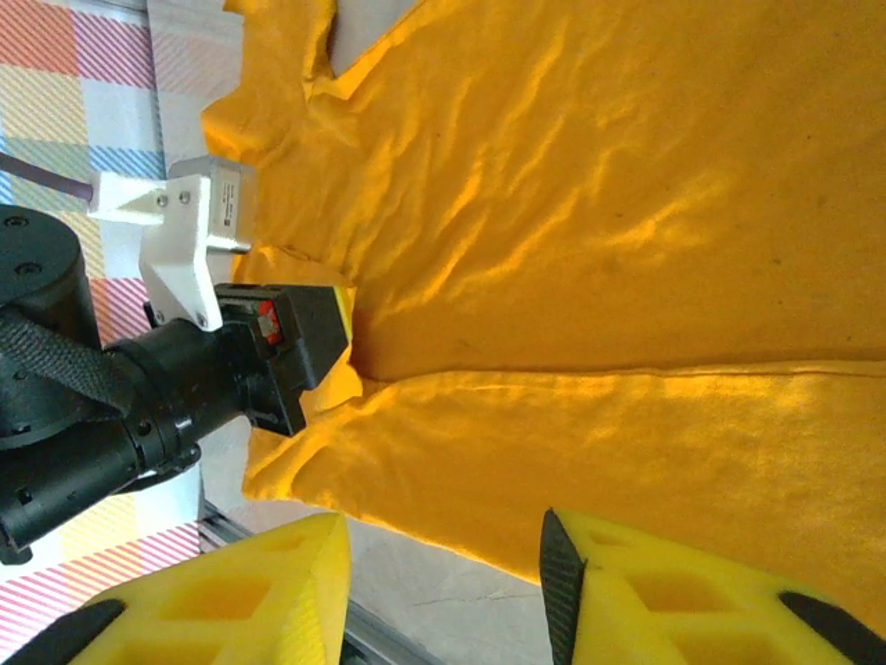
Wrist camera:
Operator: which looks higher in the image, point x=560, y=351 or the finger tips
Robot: point x=560, y=351
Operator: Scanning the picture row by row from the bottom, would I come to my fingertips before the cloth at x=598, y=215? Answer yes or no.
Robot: yes
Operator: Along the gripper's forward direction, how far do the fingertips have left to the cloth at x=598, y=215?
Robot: roughly 166 millimetres
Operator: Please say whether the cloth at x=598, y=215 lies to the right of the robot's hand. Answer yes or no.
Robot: yes
